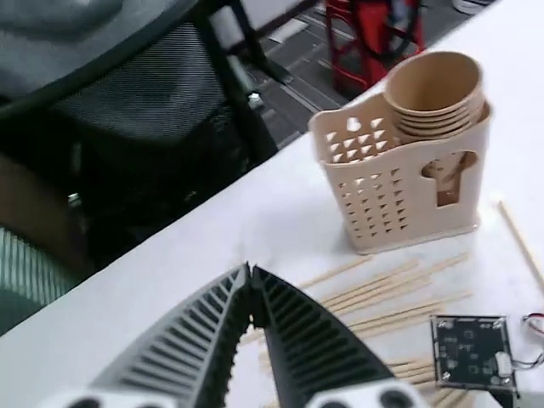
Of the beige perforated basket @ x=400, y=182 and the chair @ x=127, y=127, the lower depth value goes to the beige perforated basket.
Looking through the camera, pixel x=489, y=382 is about thirty-three centimetres away.
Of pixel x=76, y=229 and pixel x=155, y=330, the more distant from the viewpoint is pixel x=76, y=229.
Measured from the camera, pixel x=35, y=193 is one hundred thirteen centimetres away.
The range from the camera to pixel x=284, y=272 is forty-seven centimetres.
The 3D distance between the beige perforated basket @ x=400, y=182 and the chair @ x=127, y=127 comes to sixty-one centimetres.
